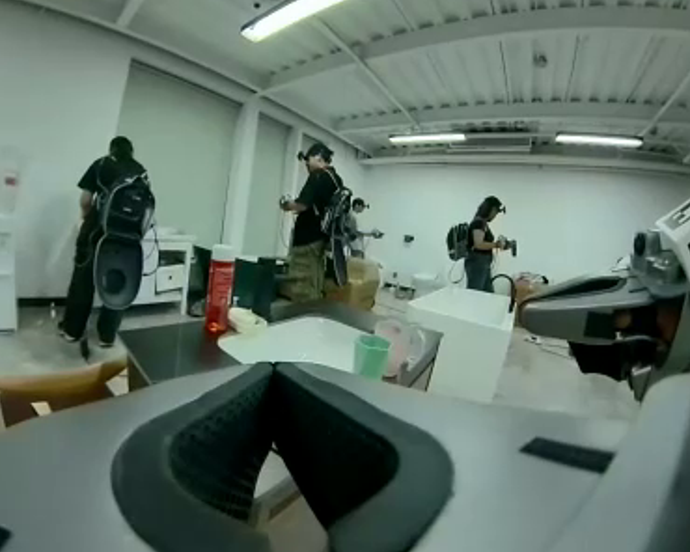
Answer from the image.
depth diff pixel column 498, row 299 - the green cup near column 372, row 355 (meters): 2.24
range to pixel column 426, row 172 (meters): 4.97
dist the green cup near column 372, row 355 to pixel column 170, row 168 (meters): 3.07
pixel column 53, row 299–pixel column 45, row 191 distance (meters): 0.99
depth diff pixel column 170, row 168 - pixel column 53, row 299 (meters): 0.84
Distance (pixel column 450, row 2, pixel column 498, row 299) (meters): 2.62
